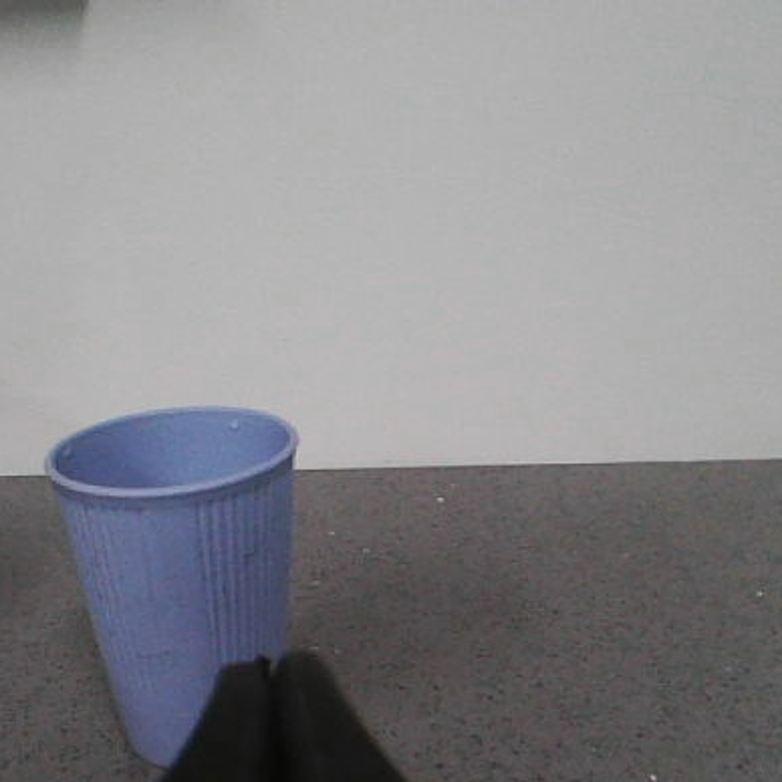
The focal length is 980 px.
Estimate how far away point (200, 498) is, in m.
0.290
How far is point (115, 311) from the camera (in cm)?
58.2
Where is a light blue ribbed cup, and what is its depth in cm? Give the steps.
Position in the image: (174, 494)
Opposite edges: (89, 607), (288, 548)
Apparent size = √((288 - 89)² + (607 - 548)²) = 208 px
Real size ≈ 6.7 cm
Distance from the camera = focal length · real size / apparent size = 980 · 6.7 / 208 = 31.6 cm
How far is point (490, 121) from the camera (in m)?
0.515
